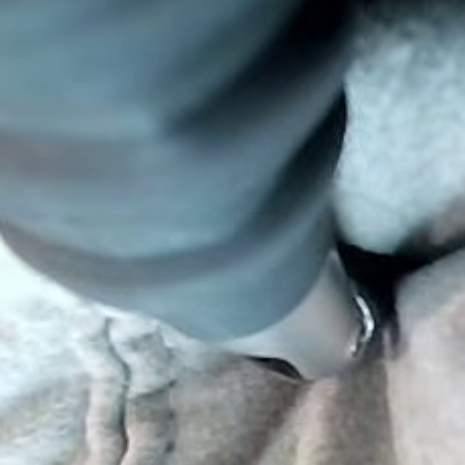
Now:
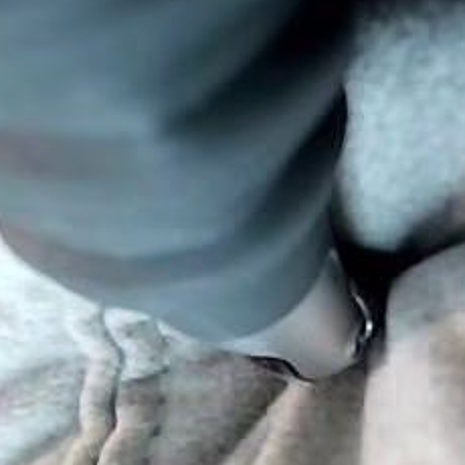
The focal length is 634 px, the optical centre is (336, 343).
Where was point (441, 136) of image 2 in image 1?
moved
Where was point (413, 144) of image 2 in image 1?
moved
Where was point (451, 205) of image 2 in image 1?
moved
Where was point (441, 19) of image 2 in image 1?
moved
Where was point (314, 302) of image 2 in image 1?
moved
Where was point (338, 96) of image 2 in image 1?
on the gripper
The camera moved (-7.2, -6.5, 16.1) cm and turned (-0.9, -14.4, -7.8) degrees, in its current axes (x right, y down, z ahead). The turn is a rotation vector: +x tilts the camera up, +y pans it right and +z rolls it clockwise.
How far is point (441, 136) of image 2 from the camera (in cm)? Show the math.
In image 1: it moved, so can't triangulate
Depth by eye: about 7.5 cm
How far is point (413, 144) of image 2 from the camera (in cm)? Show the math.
In image 1: it moved, so can't triangulate
Depth by eye: about 7.6 cm
